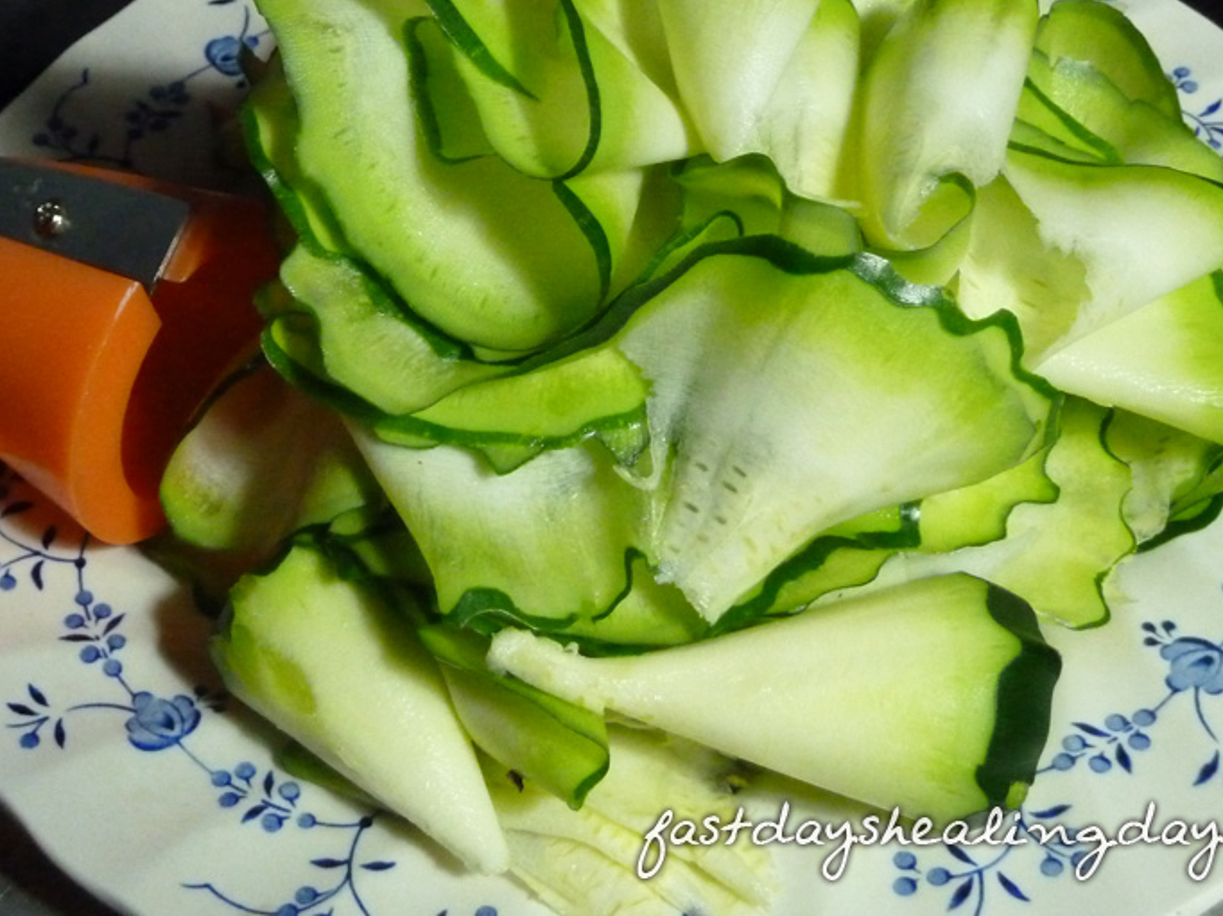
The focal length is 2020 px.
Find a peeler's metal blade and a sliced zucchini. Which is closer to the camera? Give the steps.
Peeler's metal blade: at (58, 216), depth ≈ 34.9 cm
Sliced zucchini: at (886, 674), depth ≈ 30.3 cm
Depths: 30.3 < 34.9
Answer: sliced zucchini
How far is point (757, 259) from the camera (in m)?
0.280
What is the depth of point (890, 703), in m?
0.301
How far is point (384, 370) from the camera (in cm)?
29.9
